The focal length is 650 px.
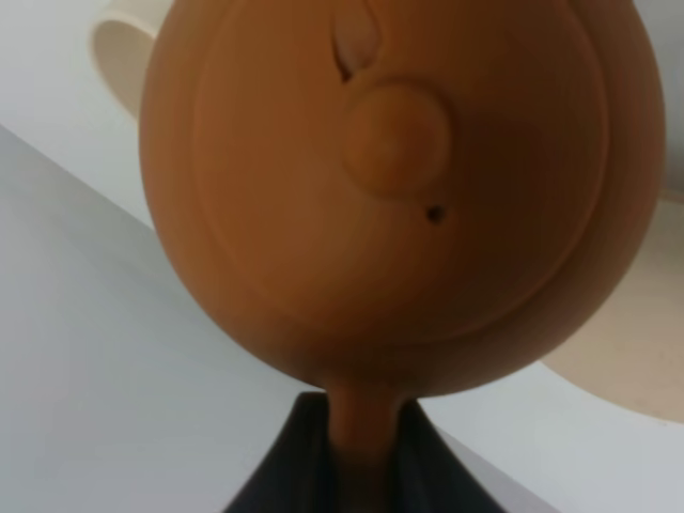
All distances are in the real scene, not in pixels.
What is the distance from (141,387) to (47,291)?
9.2cm

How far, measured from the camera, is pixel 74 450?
0.411 metres

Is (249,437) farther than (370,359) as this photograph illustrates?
Yes

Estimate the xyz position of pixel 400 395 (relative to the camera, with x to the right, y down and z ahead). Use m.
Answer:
(0.009, 0.021, 0.098)

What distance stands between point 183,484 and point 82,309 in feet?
0.436

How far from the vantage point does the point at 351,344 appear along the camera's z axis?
0.307 feet

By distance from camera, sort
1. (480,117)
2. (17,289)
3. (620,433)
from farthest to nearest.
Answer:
(17,289) > (620,433) > (480,117)

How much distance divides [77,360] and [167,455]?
0.086 meters

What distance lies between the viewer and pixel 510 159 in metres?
0.086

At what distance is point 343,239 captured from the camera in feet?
0.289

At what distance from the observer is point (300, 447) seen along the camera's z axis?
87mm

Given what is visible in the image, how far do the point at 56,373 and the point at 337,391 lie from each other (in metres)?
0.380

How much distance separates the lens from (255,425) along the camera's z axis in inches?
16.88

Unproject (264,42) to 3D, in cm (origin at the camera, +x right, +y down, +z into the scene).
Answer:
(-1.0, -2.8, 8.8)

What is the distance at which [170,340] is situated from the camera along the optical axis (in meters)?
0.434

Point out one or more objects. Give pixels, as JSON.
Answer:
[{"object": "lid knob", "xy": [395, 140]}]

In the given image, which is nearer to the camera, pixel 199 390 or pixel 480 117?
pixel 480 117

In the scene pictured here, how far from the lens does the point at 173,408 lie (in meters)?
0.427
